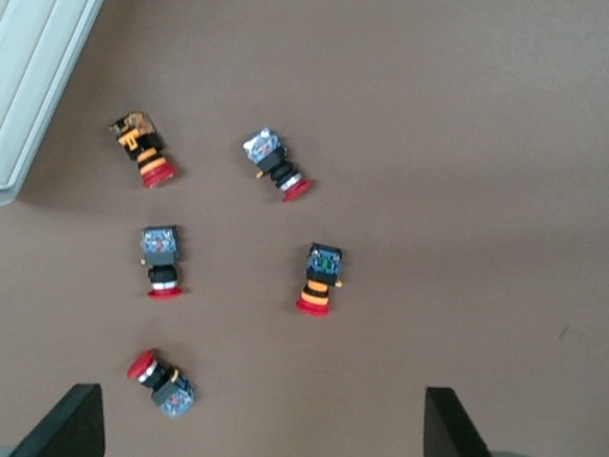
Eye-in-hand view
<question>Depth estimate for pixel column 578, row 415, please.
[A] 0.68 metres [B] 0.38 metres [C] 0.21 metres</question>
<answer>[A]</answer>
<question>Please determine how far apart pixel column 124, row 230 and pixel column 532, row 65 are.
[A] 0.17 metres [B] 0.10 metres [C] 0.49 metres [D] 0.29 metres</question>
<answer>[C]</answer>
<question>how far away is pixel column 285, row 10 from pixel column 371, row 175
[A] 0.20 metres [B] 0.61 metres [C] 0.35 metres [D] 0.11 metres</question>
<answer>[A]</answer>
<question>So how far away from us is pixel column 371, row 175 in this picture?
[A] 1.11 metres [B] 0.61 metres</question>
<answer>[B]</answer>
